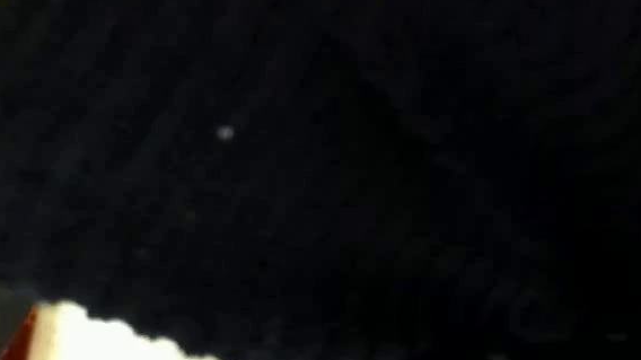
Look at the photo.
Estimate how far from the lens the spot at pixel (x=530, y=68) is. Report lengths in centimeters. around 13.4 centimeters
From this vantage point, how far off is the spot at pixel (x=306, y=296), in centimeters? around 14.7 centimeters
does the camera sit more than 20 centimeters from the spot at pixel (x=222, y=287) no
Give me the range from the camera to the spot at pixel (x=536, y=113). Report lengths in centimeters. around 13.7 centimeters
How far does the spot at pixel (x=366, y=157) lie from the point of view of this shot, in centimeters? around 14.2 centimeters
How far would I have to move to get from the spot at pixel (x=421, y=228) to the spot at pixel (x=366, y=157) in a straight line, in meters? around 0.016 meters
